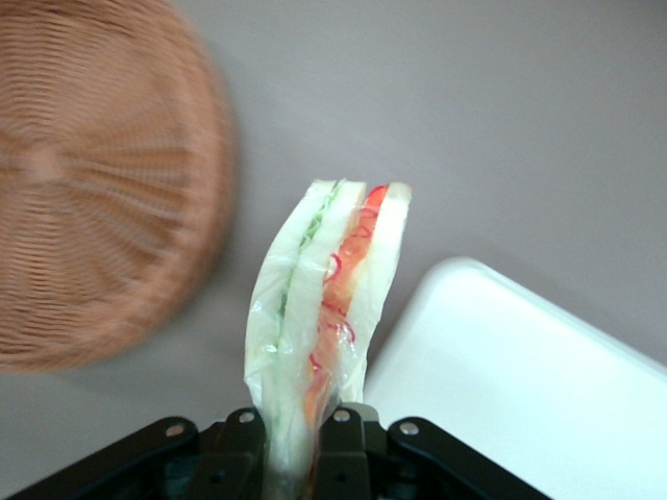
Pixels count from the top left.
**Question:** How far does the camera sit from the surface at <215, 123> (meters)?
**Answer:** 0.27 meters

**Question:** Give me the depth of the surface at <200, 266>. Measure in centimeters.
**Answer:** 32 centimeters

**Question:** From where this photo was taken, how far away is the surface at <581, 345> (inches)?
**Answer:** 13 inches

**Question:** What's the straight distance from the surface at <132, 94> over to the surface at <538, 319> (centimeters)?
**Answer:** 36 centimeters

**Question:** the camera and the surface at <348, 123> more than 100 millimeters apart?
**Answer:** Yes

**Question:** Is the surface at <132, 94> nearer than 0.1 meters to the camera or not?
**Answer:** No

